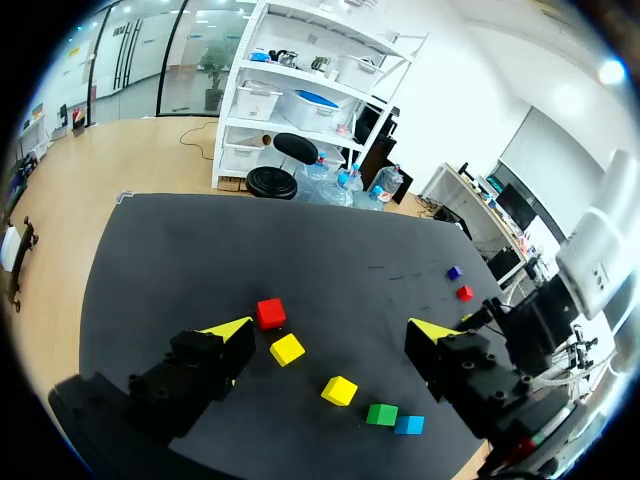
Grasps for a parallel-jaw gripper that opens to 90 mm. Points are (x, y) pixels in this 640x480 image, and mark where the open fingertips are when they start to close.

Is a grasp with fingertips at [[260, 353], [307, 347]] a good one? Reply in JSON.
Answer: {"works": true}

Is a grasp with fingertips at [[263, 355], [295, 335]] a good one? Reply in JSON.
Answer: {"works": true}

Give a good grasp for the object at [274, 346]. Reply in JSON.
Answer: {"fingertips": [[268, 363], [300, 341]]}

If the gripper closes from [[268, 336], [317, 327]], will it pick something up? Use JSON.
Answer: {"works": false, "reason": "slips"}

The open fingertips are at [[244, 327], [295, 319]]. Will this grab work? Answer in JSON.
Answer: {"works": true}

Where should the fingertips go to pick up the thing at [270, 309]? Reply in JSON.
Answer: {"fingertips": [[250, 320], [286, 313]]}

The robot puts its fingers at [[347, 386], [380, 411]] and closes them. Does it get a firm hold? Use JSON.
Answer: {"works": false, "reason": "finger_hits_object"}

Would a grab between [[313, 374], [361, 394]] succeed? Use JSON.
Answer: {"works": true}

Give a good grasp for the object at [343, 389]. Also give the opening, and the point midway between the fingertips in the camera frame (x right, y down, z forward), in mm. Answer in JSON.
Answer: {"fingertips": [[315, 382], [353, 400]], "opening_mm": 60, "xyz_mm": [7, 193, 225]}

